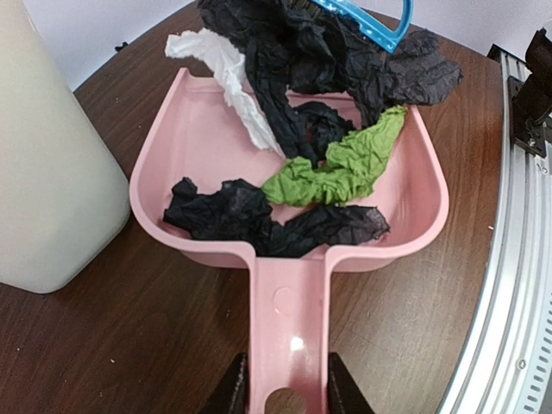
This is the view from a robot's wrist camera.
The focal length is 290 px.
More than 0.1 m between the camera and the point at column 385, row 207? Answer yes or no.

yes

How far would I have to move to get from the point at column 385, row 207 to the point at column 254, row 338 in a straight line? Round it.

roughly 0.09 m

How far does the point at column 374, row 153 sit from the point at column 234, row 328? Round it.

roughly 0.19 m

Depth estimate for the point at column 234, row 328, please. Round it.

roughly 0.24 m

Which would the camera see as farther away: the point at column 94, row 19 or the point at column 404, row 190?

the point at column 94, row 19

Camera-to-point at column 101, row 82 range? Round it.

roughly 0.42 m

